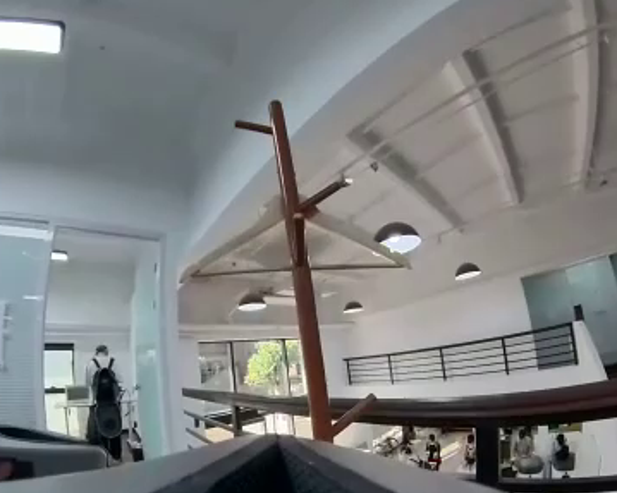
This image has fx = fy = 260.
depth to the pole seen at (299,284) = 436 millimeters.
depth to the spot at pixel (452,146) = 3605 millimeters.
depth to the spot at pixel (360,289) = 6739 millimeters.
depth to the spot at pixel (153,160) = 2426 millimeters.
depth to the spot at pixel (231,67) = 2078 millimeters.
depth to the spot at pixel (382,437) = 5100 millimeters.
